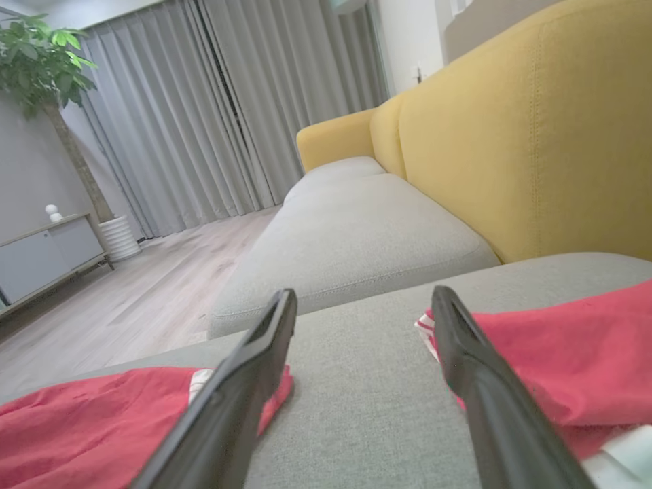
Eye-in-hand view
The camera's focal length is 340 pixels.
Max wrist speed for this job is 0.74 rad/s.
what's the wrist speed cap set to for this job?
The wrist speed is capped at 0.74 rad/s.
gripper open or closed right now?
open
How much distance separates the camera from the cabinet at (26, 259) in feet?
7.2 feet
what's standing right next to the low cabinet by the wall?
A tall potted plant in a white ribbed pot is next to the cabinet.
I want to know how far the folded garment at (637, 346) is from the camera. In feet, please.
0.6 feet
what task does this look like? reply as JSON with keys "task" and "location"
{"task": "picking up or tidying red cloth items", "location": "sofa seat"}
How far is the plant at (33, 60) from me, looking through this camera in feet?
8.8 feet
